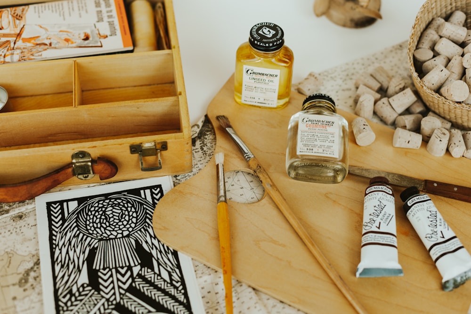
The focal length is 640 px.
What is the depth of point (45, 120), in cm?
66.5
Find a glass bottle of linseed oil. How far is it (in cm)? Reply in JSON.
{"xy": [264, 68], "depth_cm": 68.9}
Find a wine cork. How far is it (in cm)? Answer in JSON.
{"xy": [406, 139], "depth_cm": 69.6}
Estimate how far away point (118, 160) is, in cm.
65.3
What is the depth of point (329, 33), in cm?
84.5
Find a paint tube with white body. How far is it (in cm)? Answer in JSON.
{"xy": [378, 232], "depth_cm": 60.6}
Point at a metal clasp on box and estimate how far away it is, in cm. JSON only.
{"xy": [149, 153], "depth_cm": 64.4}
